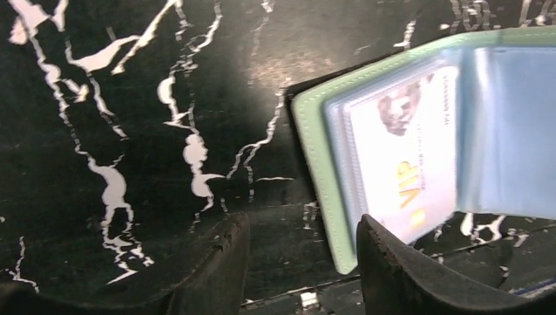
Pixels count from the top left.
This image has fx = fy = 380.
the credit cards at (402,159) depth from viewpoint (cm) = 17.6
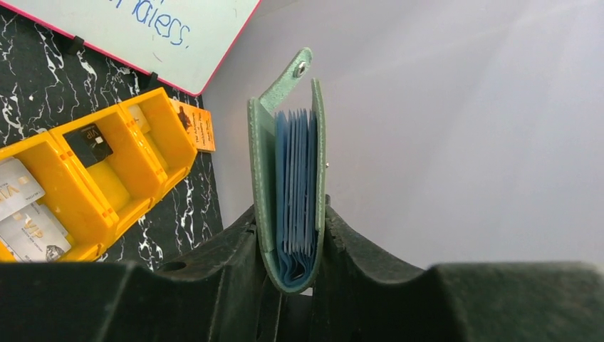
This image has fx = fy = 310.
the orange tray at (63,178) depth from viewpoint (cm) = 38.4
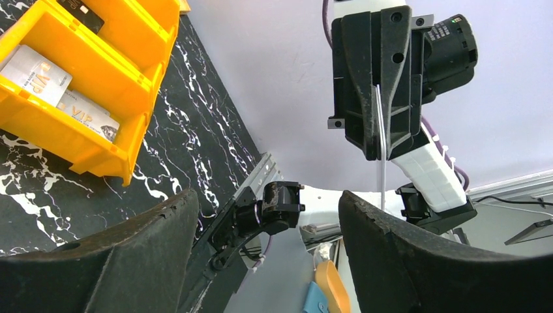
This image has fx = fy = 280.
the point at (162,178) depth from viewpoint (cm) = 45.5
